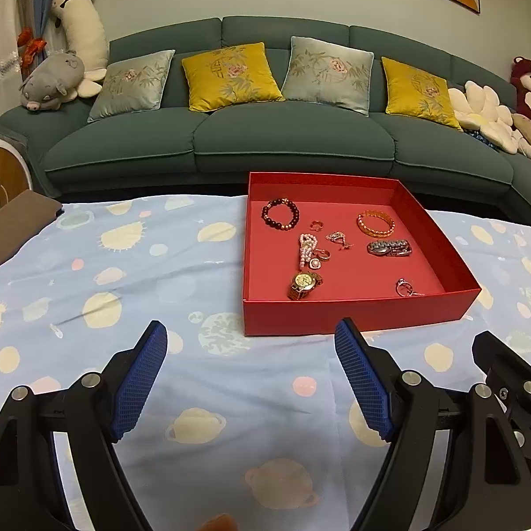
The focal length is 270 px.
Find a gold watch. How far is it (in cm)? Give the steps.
Position in the image: (305, 283)
Edges: (288, 296), (316, 273)
Apparent size = sqrt((316 - 288)**2 + (296 - 273)**2) = 36 px
Actual size ~ 3.5 cm
Depth = focal length * actual size / apparent size = 270 * 3.5 / 36 = 26.2 cm
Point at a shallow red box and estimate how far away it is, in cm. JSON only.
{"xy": [356, 289], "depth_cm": 27.5}
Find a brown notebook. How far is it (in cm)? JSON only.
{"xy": [19, 210], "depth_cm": 38.3}
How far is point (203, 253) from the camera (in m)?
0.321
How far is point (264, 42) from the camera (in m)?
1.116
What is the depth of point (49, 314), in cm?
24.1
